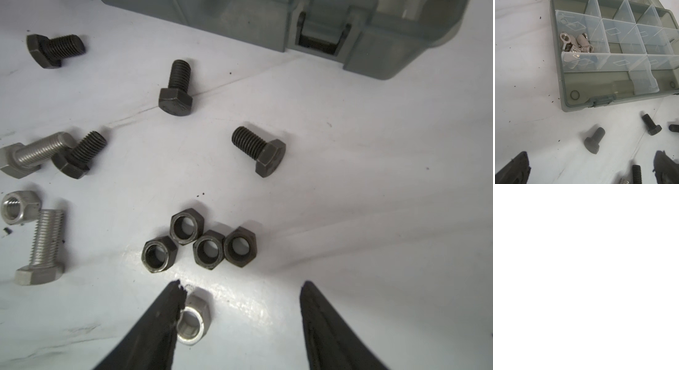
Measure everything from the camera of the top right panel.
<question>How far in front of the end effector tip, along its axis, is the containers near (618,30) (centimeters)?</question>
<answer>19.9 centimeters.</answer>
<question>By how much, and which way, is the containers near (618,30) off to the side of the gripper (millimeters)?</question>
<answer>54 millimeters right, approximately.</answer>
